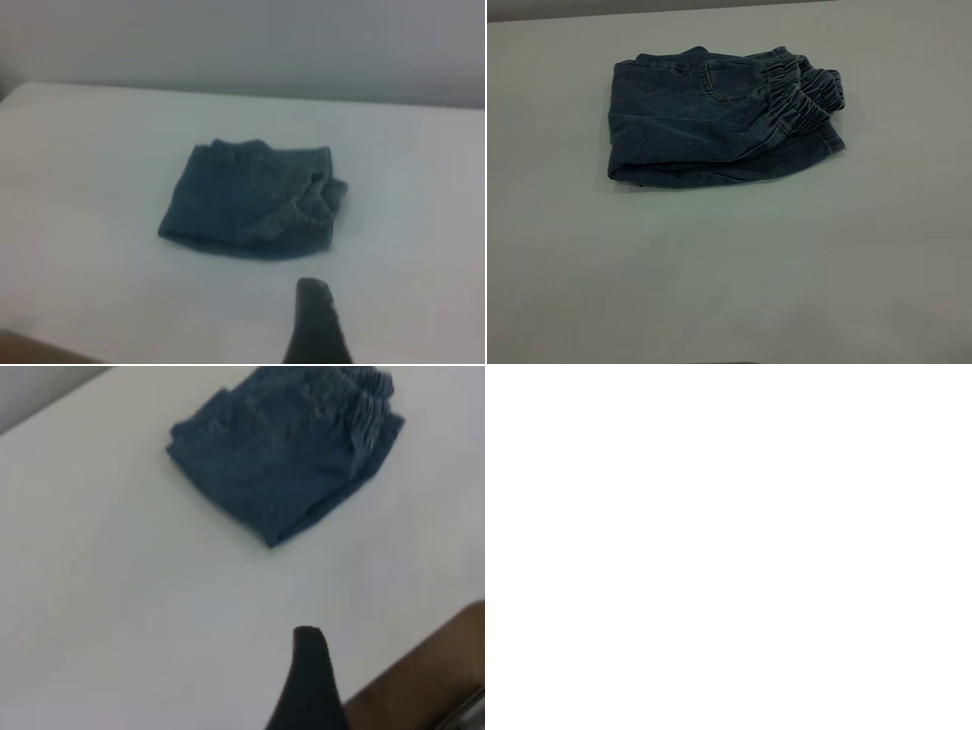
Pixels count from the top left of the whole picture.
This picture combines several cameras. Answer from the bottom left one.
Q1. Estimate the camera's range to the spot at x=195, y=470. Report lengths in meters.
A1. 0.611 m

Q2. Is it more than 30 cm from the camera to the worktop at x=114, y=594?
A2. yes

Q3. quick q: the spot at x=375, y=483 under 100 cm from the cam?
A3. yes

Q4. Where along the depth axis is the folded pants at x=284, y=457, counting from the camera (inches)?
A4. 23.5 in

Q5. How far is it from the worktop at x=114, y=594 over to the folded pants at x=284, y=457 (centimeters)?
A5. 27.6 cm

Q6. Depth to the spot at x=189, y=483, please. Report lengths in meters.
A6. 0.640 m

